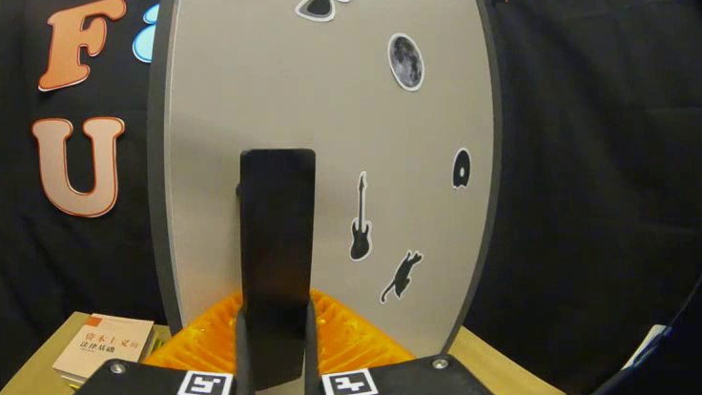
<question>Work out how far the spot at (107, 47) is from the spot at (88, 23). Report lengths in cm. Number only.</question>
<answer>12.7</answer>
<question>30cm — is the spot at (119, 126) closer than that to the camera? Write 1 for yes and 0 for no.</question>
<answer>0</answer>
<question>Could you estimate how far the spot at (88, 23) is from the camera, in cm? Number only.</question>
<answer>46.4</answer>
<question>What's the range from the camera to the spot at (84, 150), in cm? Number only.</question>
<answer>52.8</answer>
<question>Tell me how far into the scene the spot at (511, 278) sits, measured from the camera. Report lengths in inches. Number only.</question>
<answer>41.1</answer>
